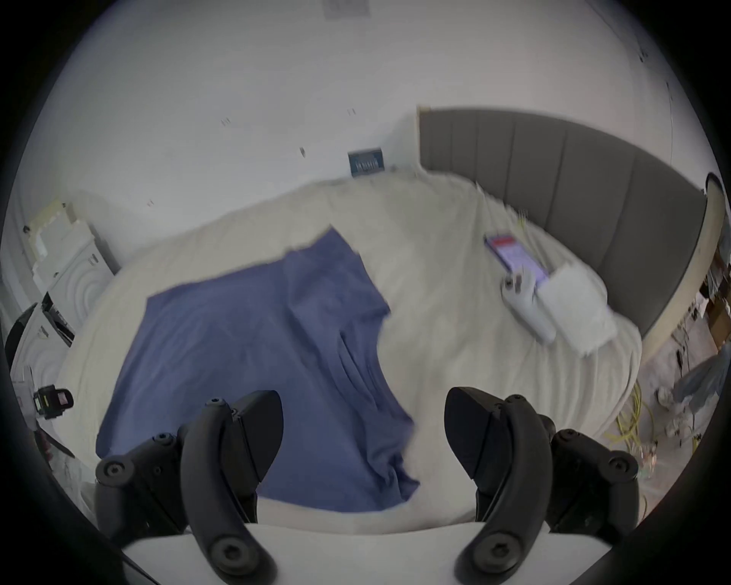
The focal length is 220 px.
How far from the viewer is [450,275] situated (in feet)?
1.230

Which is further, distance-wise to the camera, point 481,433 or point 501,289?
point 501,289

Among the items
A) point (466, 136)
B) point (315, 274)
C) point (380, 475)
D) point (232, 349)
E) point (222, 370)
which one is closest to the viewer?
point (380, 475)

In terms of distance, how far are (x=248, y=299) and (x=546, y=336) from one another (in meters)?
0.534

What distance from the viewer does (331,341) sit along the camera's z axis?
11.85 inches

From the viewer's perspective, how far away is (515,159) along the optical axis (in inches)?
15.39

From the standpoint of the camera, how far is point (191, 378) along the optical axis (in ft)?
0.916

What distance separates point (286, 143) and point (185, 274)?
0.765 meters

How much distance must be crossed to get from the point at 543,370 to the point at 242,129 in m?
1.334

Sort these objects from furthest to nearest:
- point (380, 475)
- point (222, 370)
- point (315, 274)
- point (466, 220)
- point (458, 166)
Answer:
point (458, 166), point (466, 220), point (315, 274), point (222, 370), point (380, 475)

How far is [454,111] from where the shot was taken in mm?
547

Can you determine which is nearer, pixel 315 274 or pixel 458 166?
pixel 315 274

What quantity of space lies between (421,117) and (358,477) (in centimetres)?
121.1

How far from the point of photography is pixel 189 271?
1.740ft

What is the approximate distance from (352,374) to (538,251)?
44.4cm

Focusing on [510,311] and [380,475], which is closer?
[380,475]

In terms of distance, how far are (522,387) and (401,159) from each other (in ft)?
3.823

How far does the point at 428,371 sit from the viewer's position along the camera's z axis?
0.868ft

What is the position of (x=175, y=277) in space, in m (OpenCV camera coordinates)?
(-0.623, -0.053, 0.526)

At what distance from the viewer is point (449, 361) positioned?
0.882 feet

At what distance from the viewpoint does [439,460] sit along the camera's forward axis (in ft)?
0.614

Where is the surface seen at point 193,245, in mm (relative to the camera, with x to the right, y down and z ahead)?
(-700, -193, 687)

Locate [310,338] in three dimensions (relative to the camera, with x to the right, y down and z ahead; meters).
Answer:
(-0.083, 0.068, 0.314)
